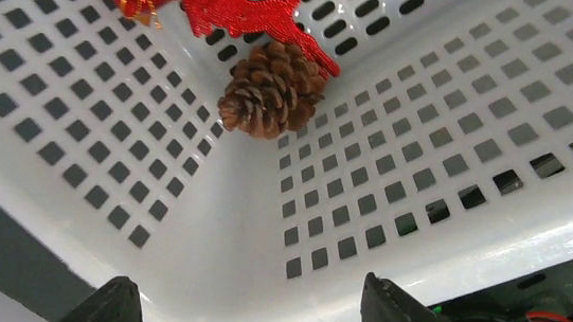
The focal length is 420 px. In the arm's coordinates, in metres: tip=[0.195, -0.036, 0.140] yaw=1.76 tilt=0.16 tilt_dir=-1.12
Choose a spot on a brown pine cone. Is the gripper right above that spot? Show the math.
Brown pine cone: pixel (274, 90)
Spot straight below the gripper: (291, 127)
Offset right in the picture ~ -0.007 m
Offset up in the picture ~ 0.018 m
Picture right, in the arm's axes = (cos(yaw), sin(yaw)) = (cos(1.76), sin(1.76)) = (-0.188, 0.982)
Picture up, in the arm's axes = (-sin(yaw), cos(yaw)) = (-0.982, -0.188)
Move = offset right * picture right + offset up * picture up = -0.007 * (-0.188, 0.982) + 0.018 * (-0.982, -0.188) = (-0.016, -0.010) m
Target = tip + move = (0.195, -0.036) + (-0.016, -0.010) = (0.179, -0.046) m
Length of the move = sqrt((-0.016)**2 + (-0.010)**2) = 0.019 m
Lined up (within 0.02 m)? 0.019 < 0.02, so yes
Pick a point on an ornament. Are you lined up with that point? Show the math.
Ornament: pixel (225, 7)
Spot straight below the gripper: (291, 127)
Offset right in the picture ~ -0.033 m
Offset up in the picture ~ 0.046 m
Picture right, in the arm's axes = (cos(yaw), sin(yaw)) = (cos(1.76), sin(1.76)) = (-0.188, 0.982)
Picture up, in the arm's axes = (-sin(yaw), cos(yaw)) = (-0.982, -0.188)
Move = offset right * picture right + offset up * picture up = -0.033 * (-0.188, 0.982) + 0.046 * (-0.982, -0.188) = (-0.039, -0.041) m
Target = tip + move = (0.195, -0.036) + (-0.039, -0.041) = (0.156, -0.077) m
Length of the move = sqrt((-0.039)**2 + (-0.041)**2) = 0.057 m
Lined up (within 0.02 m)? 0.057 >= 0.02, so no
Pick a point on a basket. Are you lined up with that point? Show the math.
Basket: pixel (434, 175)
Spot straight below the gripper: (291, 127)
Offset right in the picture ~ 0.052 m
Offset up in the picture ~ 0.003 m
Picture right, in the arm's axes = (cos(yaw), sin(yaw)) = (cos(1.76), sin(1.76)) = (-0.188, 0.982)
Picture up, in the arm's axes = (-sin(yaw), cos(yaw)) = (-0.982, -0.188)
Move = offset right * picture right + offset up * picture up = 0.052 * (-0.188, 0.982) + 0.003 * (-0.982, -0.188) = (-0.013, 0.050) m
Target = tip + move = (0.195, -0.036) + (-0.013, 0.050) = (0.182, 0.014) m
Length of the move = sqrt((-0.013)**2 + 0.050**2) = 0.052 m
Lined up (within 0.02 m)? 0.052 >= 0.02, so no
